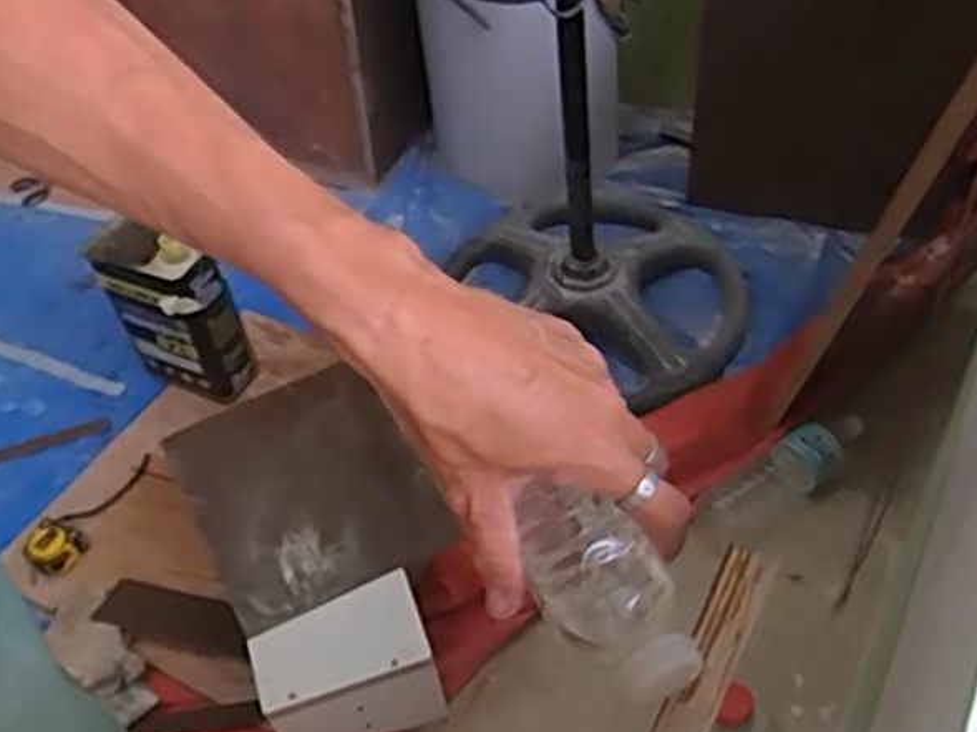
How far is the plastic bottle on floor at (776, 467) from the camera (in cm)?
135.4
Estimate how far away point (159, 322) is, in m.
1.438
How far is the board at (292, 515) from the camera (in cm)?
119.7
